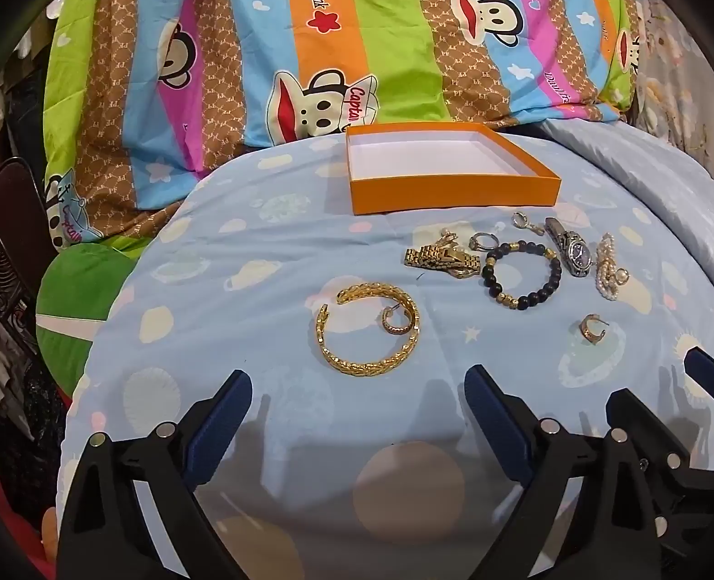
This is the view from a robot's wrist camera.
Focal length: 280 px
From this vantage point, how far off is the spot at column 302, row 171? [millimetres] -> roughly 321 millimetres
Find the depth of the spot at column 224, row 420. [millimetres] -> roughly 84 millimetres
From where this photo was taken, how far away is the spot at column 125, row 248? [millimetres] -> roughly 393 millimetres
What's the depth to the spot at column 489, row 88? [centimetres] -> roughly 42.3 centimetres
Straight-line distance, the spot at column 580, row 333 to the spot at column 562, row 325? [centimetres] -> roughly 1.4 centimetres
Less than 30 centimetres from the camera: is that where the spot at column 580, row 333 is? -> yep
